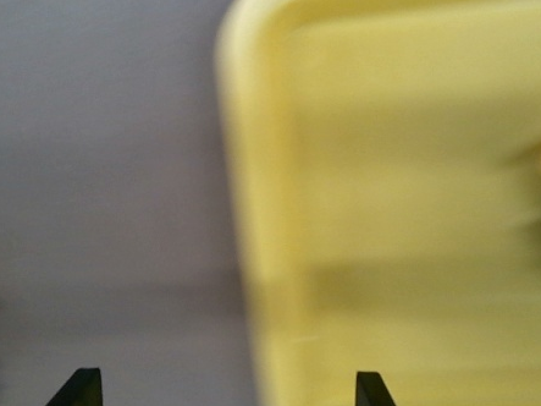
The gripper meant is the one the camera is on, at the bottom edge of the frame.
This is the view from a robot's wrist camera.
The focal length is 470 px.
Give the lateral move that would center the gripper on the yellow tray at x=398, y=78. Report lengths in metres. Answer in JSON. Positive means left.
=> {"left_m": -0.075}
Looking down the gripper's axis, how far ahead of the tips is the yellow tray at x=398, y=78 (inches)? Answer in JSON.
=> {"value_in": 2.8}
